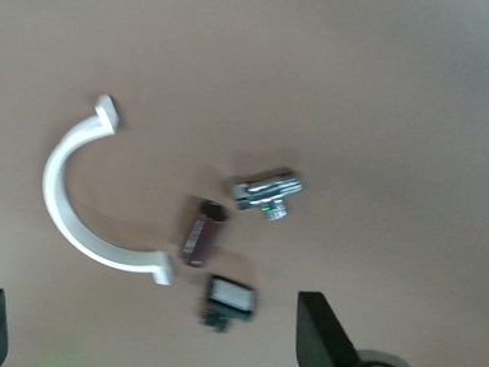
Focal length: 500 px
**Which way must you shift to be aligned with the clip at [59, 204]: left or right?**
left

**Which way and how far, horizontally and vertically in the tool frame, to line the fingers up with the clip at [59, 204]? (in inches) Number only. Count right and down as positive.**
[-4.3, 1.4]

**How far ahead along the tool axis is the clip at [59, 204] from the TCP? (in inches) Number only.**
12.3

